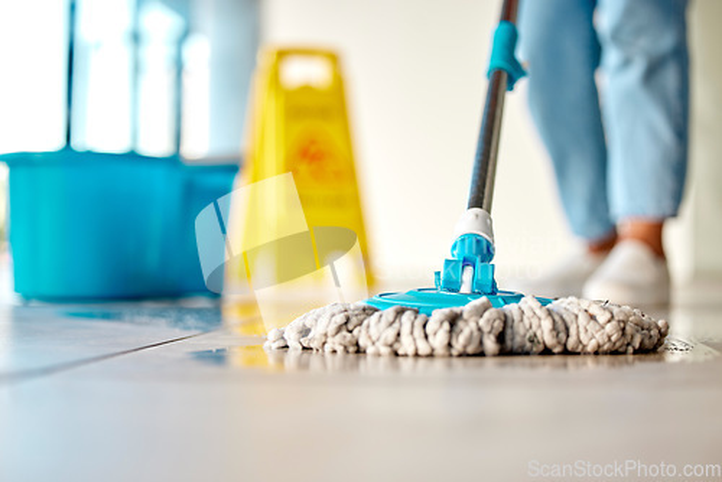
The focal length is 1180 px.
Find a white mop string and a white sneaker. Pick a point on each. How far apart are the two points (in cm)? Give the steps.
White mop string: at (474, 331), depth ≈ 96.5 cm
White sneaker: at (563, 276), depth ≈ 167.8 cm
Difference across the image ≈ 19.7 cm
Depth difference = 167.8 − 96.5 = 71.3 cm
Distance = √(difference across the image² + depth difference²) = √(19.7² + 71.3²) = 74.0 cm
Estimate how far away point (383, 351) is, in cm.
97.1
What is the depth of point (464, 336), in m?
0.963
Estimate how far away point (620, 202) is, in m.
1.562
